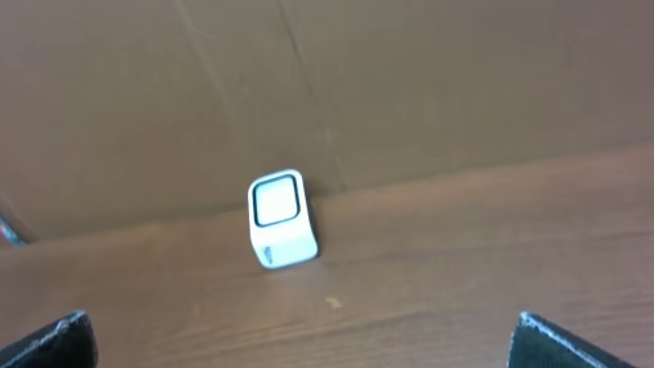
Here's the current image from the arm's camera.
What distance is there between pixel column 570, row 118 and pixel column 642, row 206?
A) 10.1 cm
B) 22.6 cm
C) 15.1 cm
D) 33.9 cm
C
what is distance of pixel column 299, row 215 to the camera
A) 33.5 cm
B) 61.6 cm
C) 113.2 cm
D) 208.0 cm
B
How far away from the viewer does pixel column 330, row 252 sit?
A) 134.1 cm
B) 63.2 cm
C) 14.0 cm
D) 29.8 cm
B
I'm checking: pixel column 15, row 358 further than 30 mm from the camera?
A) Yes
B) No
A
